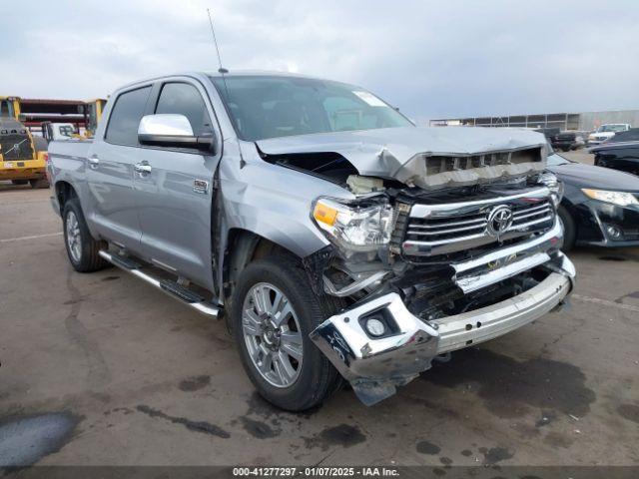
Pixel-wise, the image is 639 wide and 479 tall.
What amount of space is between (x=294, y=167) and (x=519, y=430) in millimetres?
1822

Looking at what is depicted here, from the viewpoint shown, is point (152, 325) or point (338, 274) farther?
point (152, 325)

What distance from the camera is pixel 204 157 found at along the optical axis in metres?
3.41

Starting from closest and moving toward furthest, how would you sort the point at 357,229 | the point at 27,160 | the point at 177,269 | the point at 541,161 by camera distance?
1. the point at 357,229
2. the point at 541,161
3. the point at 177,269
4. the point at 27,160

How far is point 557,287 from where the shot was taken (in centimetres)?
310

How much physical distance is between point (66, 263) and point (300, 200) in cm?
482

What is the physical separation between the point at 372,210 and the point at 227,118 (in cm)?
137

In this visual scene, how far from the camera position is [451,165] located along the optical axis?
2.64m

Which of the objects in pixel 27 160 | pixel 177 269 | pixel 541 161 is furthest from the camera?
pixel 27 160

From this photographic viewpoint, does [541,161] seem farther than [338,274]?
Yes

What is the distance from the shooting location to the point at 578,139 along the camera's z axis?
2512 cm

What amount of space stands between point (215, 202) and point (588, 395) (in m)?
2.48

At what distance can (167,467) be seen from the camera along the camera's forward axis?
8.38 ft

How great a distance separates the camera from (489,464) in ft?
8.31

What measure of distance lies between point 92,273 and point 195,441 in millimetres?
3773

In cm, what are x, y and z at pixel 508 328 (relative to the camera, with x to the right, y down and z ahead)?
(98, 46, 278)

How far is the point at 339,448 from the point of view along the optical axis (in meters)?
2.68

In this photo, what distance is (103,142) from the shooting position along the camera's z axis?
196 inches

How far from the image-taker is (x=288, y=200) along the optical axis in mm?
2748

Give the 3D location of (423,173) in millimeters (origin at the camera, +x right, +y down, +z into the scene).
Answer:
(478, -304, 2469)

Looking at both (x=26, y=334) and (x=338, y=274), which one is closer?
(x=338, y=274)

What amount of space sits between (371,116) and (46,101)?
19913mm

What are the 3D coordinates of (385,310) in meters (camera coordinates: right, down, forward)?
(0.30, 0.32, 2.43)
